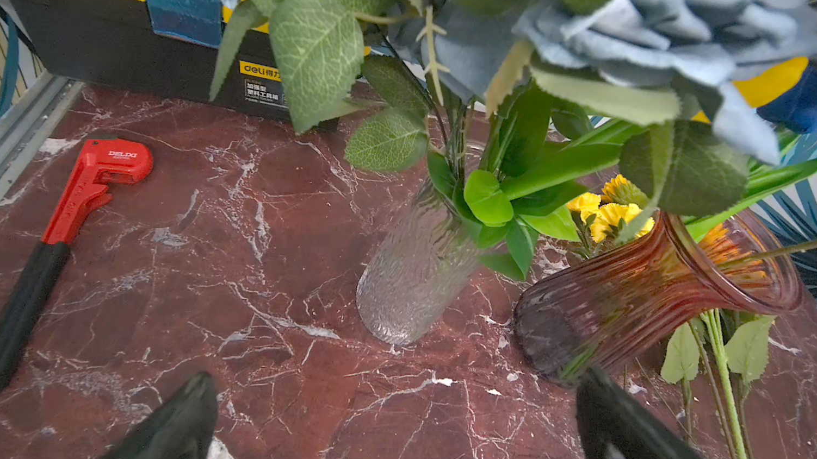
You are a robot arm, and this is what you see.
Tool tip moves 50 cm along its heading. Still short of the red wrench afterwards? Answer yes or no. no
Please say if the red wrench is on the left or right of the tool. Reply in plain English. Easy: left.
